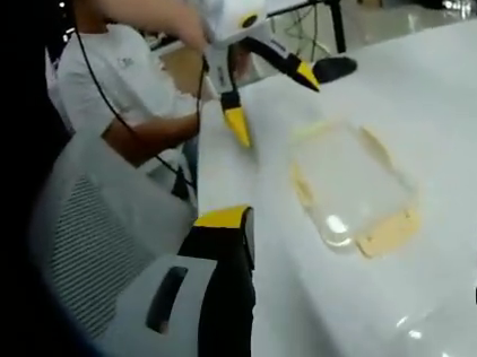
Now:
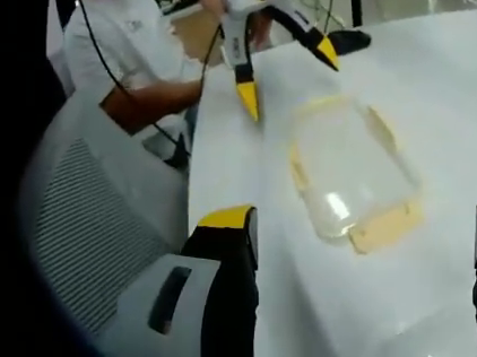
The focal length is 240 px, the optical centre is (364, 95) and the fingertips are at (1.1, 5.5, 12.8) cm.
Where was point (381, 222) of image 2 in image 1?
[385, 227]
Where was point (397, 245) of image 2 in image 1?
[400, 247]
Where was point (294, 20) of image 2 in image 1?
[271, 49]
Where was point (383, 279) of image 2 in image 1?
[391, 279]
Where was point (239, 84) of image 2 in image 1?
[226, 110]
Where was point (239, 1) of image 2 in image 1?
[221, 31]
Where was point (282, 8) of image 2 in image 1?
[259, 38]
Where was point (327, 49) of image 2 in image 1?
[306, 72]
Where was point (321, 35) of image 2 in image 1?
[299, 60]
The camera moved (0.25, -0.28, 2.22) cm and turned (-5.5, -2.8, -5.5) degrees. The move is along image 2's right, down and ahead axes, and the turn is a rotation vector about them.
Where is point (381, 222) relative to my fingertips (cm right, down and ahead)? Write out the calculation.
In image 1: (385, 227)
Lens distortion: too large to triangulate
Depth by eye ≈ 18.9 cm
Right of the camera ≈ 1.5 cm
Down from the camera ≈ 11.2 cm
From the fingertips = (right, down, depth) - fingertips = (1.5, 11.2, 18.9) - (1.1, 5.5, 12.8) = (0.4, 5.7, 6.1) cm
Would closing now pinch that exact spot? no
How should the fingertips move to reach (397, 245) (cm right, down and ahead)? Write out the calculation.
In image 1: (400, 247)
Lens distortion: too large to triangulate
Depth by eye ≈ 17.0 cm
Right of the camera ≈ 2.7 cm
Down from the camera ≈ 12.5 cm
From the fingertips = (right, down, depth) - fingertips = (2.7, 12.5, 17.0) - (1.1, 5.5, 12.8) = (1.6, 7.0, 4.2) cm
Would closing now pinch that exact spot? no
